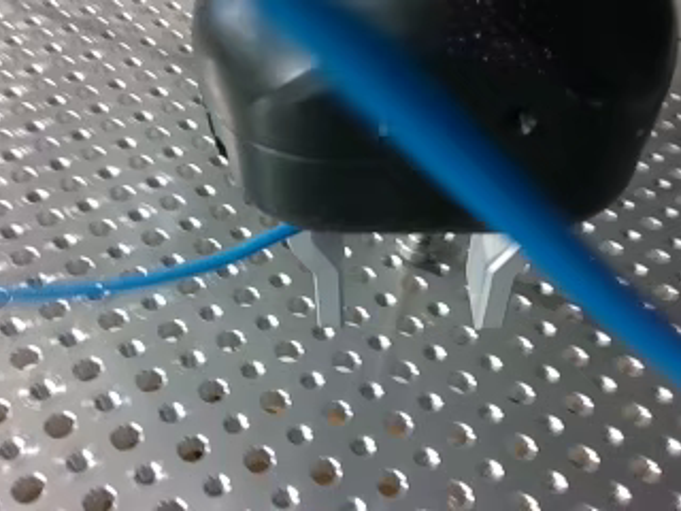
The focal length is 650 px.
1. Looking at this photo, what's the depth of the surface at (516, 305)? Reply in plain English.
The surface at (516, 305) appears at a camera distance of 24.5 cm.
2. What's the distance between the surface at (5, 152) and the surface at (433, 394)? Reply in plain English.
The vector from the surface at (5, 152) to the surface at (433, 394) has a length of 19.8 cm.
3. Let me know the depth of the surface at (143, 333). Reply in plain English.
The surface at (143, 333) lies at roughly 21.9 cm from the camera.
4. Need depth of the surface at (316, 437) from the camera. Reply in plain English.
The z-distance from the camera to the surface at (316, 437) is 19.9 cm.
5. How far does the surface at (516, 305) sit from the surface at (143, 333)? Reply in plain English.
The vector from the surface at (143, 333) to the surface at (516, 305) has a length of 13.6 cm.
